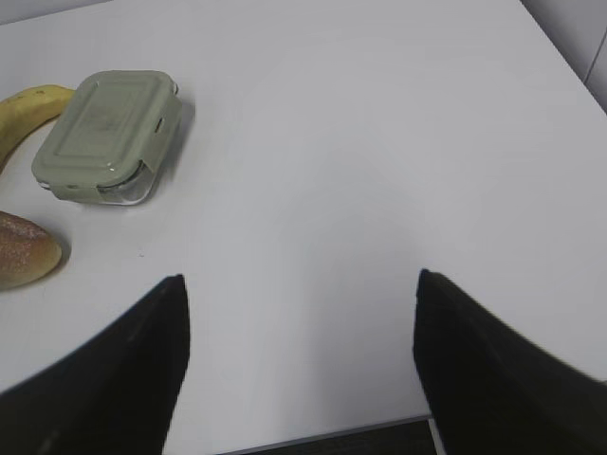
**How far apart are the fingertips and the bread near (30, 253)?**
33.2 centimeters, roughly.

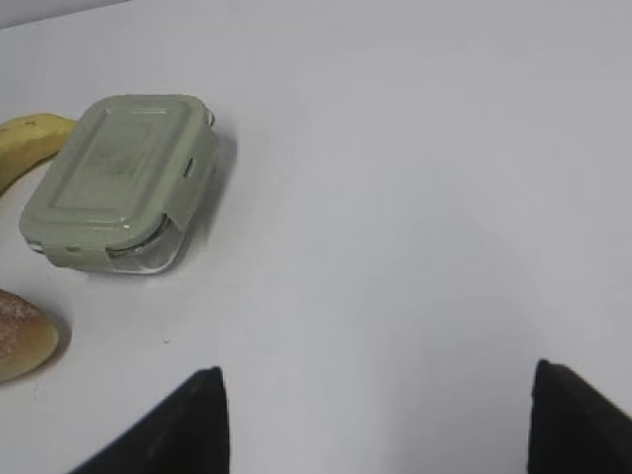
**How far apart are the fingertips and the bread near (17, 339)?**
33.3 centimeters, roughly.

